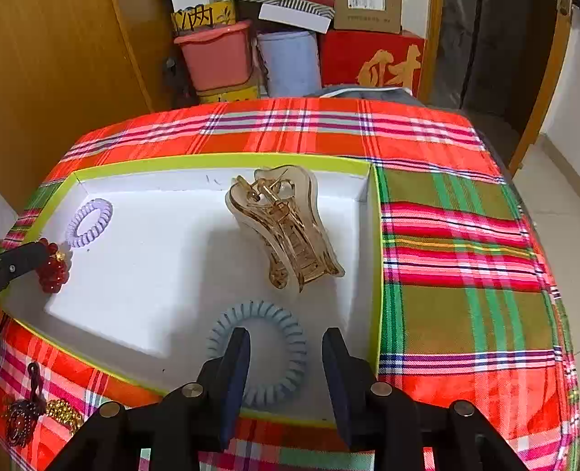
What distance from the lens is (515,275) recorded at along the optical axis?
0.480 ft

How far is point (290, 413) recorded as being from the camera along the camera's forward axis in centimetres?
11.3

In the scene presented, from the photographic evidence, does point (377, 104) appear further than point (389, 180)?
Yes

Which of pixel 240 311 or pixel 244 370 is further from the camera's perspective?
pixel 240 311

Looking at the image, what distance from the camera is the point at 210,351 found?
13.4 cm

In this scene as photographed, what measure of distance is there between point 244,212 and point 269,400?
3.61 inches

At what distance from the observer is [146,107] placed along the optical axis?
0.584 meters

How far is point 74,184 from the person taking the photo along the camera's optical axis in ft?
0.718

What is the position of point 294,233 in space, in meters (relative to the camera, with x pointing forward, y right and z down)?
(0.133, 0.002, -0.001)

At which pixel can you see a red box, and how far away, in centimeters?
(377, 62), 85.1 centimeters

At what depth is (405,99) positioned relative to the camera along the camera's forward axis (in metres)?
0.737

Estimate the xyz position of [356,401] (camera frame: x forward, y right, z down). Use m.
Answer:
(0.070, 0.020, 0.048)

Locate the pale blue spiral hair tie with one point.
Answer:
[259,357]

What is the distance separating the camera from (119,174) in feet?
0.699

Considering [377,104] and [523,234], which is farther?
[377,104]

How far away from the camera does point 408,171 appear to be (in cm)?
21.5

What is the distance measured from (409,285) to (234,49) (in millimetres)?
845

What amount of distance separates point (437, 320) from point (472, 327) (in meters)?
0.024

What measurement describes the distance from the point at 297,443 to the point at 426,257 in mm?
132
